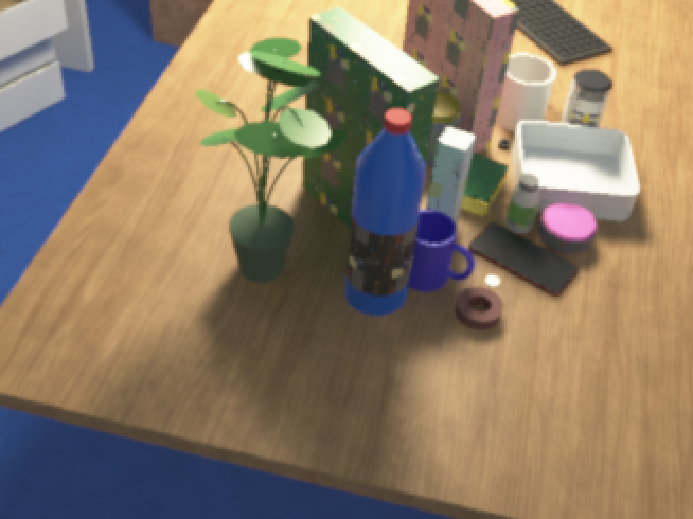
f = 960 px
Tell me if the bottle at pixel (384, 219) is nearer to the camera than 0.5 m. No.
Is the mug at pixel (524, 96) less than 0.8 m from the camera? No.
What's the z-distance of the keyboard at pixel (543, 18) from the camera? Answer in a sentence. The camera depth at the keyboard at pixel (543, 18) is 1.89 m.
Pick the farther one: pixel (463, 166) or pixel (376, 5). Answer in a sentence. Of the two, pixel (463, 166) and pixel (376, 5), the farther is pixel (376, 5).
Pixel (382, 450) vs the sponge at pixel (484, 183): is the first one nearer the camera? Yes.
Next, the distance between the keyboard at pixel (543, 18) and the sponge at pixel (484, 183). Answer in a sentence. The distance separating the keyboard at pixel (543, 18) and the sponge at pixel (484, 183) is roughly 0.57 m.
